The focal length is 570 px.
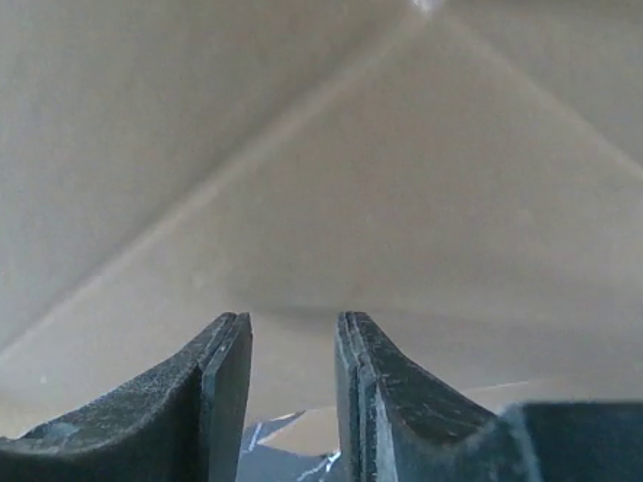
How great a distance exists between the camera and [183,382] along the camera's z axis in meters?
0.091

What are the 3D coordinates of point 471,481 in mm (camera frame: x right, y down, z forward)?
(10, 16, 38)

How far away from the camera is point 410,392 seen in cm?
8.7

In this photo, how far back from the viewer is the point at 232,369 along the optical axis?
0.112 meters

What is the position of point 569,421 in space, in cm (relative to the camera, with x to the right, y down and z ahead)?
(1.4, 1.1, 3.3)

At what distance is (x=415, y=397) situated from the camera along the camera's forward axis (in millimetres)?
86

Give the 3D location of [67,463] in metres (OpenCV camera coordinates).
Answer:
(-0.020, 0.017, 0.044)

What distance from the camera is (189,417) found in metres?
0.076

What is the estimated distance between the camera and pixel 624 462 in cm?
3.1

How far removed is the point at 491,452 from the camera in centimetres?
3.5

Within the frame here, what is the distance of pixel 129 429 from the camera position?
6.9cm

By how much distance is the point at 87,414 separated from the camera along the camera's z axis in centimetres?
7.8
